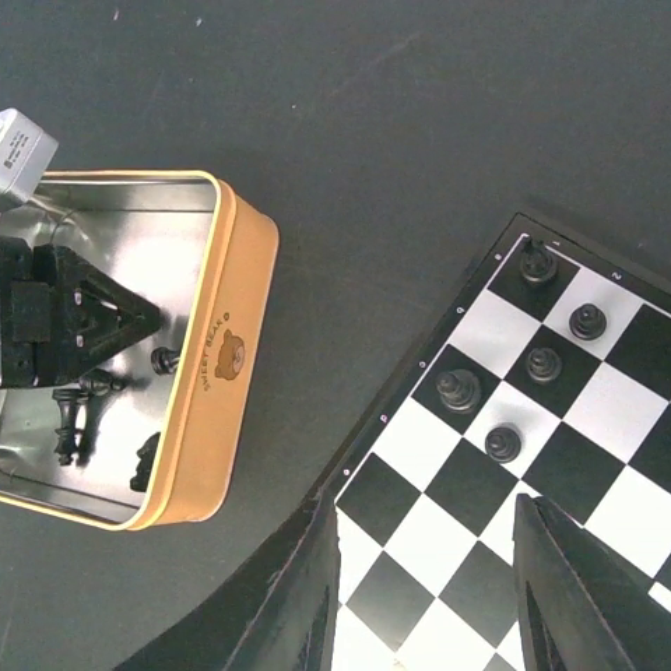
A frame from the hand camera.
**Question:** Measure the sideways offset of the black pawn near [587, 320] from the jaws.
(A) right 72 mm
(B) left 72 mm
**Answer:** A

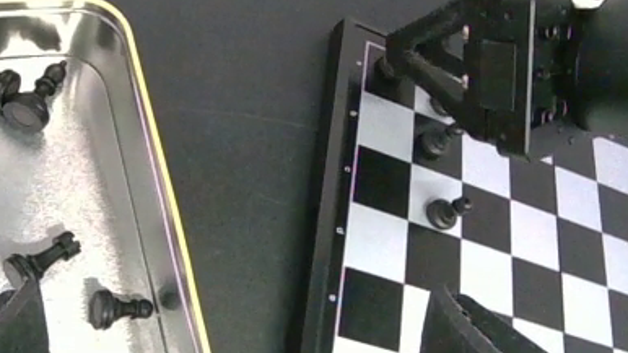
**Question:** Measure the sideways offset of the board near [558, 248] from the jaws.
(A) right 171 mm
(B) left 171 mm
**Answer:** A

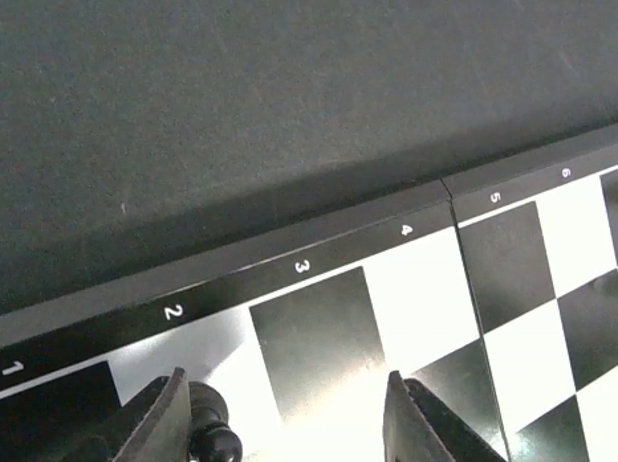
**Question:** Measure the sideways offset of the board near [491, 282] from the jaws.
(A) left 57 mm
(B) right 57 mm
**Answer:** B

